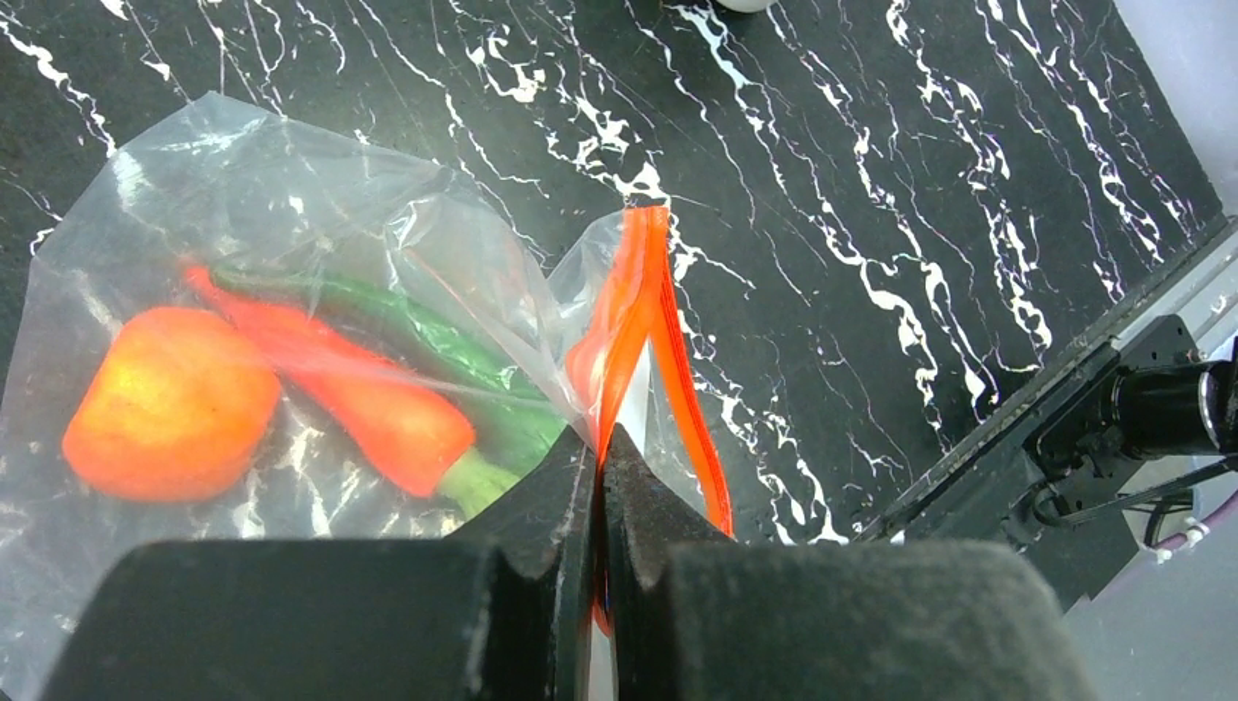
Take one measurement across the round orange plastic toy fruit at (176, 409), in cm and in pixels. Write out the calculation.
Physical span ≈ 8.0 cm
Opposite edges: (129, 498), (224, 322)
Span in pixels = √((224 − 129)² + (498 − 322)²) = 200 px
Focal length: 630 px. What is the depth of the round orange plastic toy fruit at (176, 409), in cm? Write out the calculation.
Distance = focal length × physical span ÷ span in pixels = 630 × 8.0 ÷ 200 = 25.2 cm
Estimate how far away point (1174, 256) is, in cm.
50.9
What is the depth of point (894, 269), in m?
0.408
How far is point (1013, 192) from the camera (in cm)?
45.7
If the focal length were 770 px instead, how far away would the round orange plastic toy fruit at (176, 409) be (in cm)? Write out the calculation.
Distance = focal length × physical span ÷ span in pixels = 770 × 8.0 ÷ 200 = 30.8 cm
